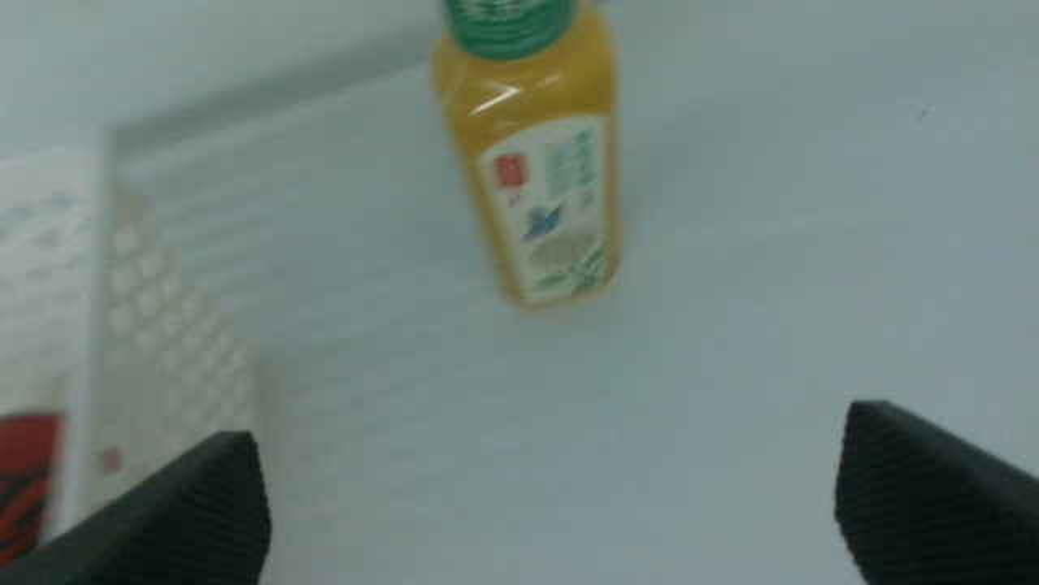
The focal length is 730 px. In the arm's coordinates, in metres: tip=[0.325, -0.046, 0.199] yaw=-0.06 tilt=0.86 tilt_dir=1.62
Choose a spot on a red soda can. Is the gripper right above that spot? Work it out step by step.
Red soda can: pixel (30, 486)
Where the gripper would land: (603, 583)
Gap right in the picture: about -0.190 m
Gap up in the picture: about 0.034 m
Picture right, in the arm's axes = (cos(yaw), sin(yaw)) = (cos(-0.06), sin(-0.06)) = (0.998, -0.060)
Picture up, in the arm's axes = (-sin(yaw), cos(yaw)) = (0.060, 0.998)
Move = gap right * picture right + gap up * picture up = -0.190 * (0.998, -0.060) + 0.034 * (0.060, 0.998) = (-0.188, 0.045) m
Goal = tip + move = (0.325, -0.046) + (-0.188, 0.045) = (0.137, -0.001) m
Length of the move = sqrt((-0.188)^2 + 0.045^2) = 0.193 m
Lined up (within 0.02 m)? 0.193 >= 0.02, so no
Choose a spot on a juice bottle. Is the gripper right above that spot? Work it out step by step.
Juice bottle: pixel (536, 163)
Where the gripper would land: (603, 583)
Gap right in the picture: about -0.007 m
Gap up in the picture: about 0.124 m
Picture right, in the arm's axes = (cos(yaw), sin(yaw)) = (cos(-0.06), sin(-0.06)) = (0.998, -0.060)
Picture up, in the arm's axes = (-sin(yaw), cos(yaw)) = (0.060, 0.998)
Move = gap right * picture right + gap up * picture up = -0.007 * (0.998, -0.060) + 0.124 * (0.060, 0.998) = (0.000, 0.124) m
Goal = tip + move = (0.325, -0.046) + (0.000, 0.124) = (0.325, 0.078) m
Length of the move = sqrt(0.000^2 + 0.124^2) = 0.124 m
Lined up (within 0.02 m)? 0.124 >= 0.02, so no
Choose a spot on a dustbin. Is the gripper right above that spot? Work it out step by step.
Dustbin: pixel (155, 340)
Where the gripper would land: (603, 583)
Gap right in the picture: about -0.139 m
Gap up in the picture: about 0.075 m
Picture right, in the arm's axes = (cos(yaw), sin(yaw)) = (cos(-0.06), sin(-0.06)) = (0.998, -0.060)
Picture up, in the arm's axes = (-sin(yaw), cos(yaw)) = (0.060, 0.998)
Move = gap right * picture right + gap up * picture up = -0.139 * (0.998, -0.060) + 0.075 * (0.060, 0.998) = (-0.134, 0.083) m
Goal = tip + move = (0.325, -0.046) + (-0.134, 0.083) = (0.191, 0.037) m
Length of the move = sqrt((-0.134)^2 + 0.083^2) = 0.158 m
Lined up (within 0.02 m)? 0.158 >= 0.02, so no
